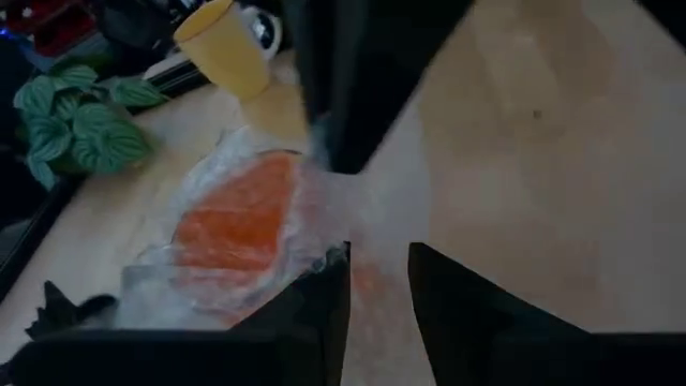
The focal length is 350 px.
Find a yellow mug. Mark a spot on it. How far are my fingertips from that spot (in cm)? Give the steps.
Where the fingertips would meet: pixel (378, 257), depth ~ 11.0 cm
Yellow mug: pixel (215, 38), depth ~ 39.3 cm
Ahead = object depth - fingertip depth = 39.3 - 11.0 = 28.3 cm
Right of the fingertips ~ -15.8 cm
Down from the fingertips ~ -19.9 cm
Distance = sqrt(ahead**2 + right**2 + down**2) = sqrt(28.3**2 + (-15.8)**2 + (-19.9)**2) = 38.0 cm
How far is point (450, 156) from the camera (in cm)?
26.8
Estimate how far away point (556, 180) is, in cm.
22.1
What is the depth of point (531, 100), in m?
0.266
